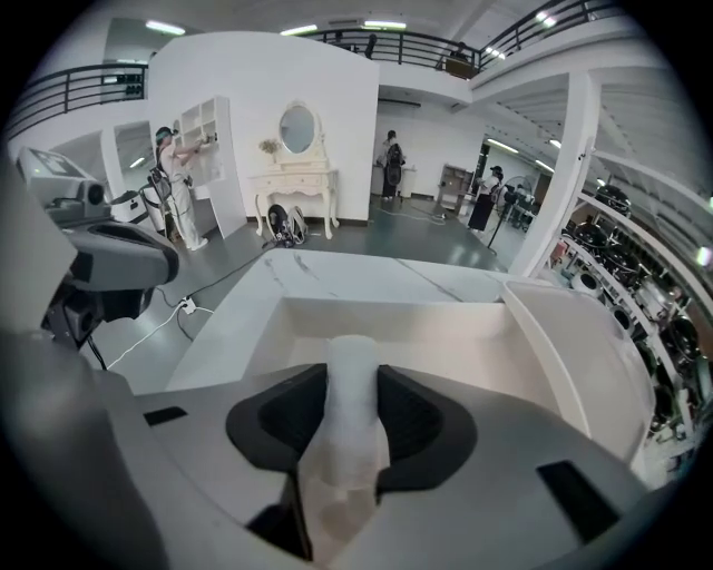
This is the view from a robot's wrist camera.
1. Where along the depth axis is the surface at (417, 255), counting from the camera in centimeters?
187
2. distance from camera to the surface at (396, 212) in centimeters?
301
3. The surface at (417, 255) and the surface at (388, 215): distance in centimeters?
130
